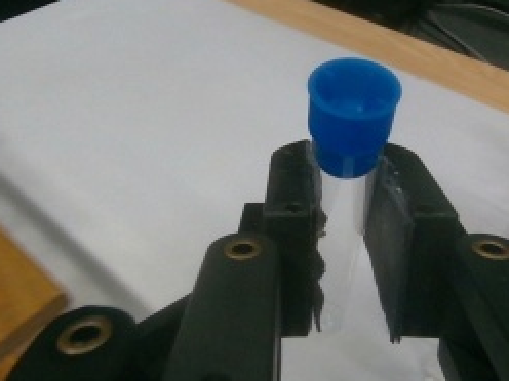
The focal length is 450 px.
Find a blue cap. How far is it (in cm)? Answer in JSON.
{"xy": [354, 87], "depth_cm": 6.8}
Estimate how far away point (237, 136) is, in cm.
34.5
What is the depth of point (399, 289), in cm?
7.8
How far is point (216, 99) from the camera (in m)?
0.378
